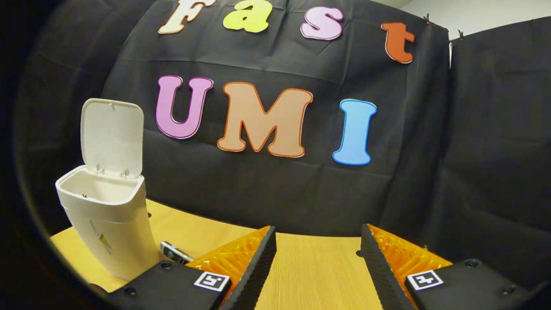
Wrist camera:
Say whether the worktop at pixel [319, 297] sits closer to the lens than the surface at [474, 104] does. Yes.
Does the surface at [414, 72] lie farther from the camera than the surface at [473, 155]? Yes.
Guess how far the surface at [445, 76] is from the lens. Tell me briefly. Estimated at 68.7 centimetres.
Range to the surface at [288, 221]? Tell me briefly. It's 76.5 centimetres away.
Guess how far the surface at [286, 204] is from the lens. Tell me briefly. It's roughly 76.2 centimetres from the lens.
Let me know the depth of the surface at [193, 120]. Tell me briefly. 77.8 centimetres.
what is distance between the worktop at pixel [319, 297] and the surface at [473, 155]
Tell me briefly. It comes to 78.8 centimetres.
